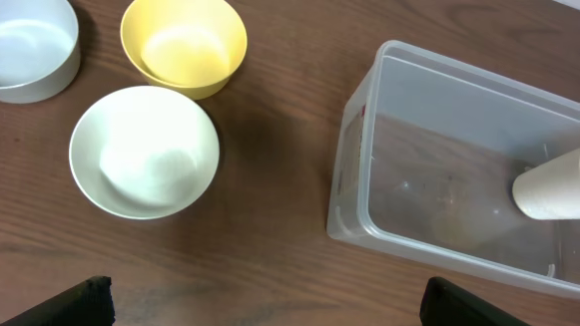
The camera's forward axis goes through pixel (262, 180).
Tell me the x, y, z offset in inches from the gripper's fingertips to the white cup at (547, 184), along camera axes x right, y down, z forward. [11.7, -1.1, 9.4]
